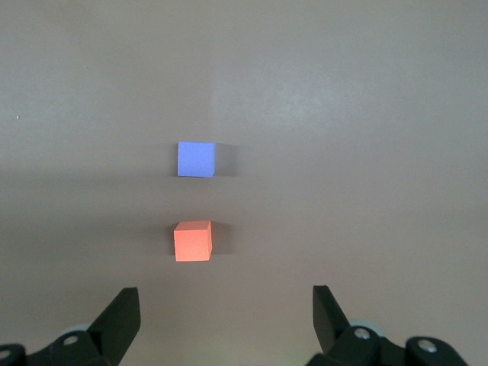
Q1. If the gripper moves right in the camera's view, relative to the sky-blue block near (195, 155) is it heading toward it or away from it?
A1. Away from it

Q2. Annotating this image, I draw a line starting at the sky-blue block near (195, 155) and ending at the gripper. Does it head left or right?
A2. Right

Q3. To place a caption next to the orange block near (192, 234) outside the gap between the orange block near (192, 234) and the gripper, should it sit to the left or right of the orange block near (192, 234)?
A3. Left

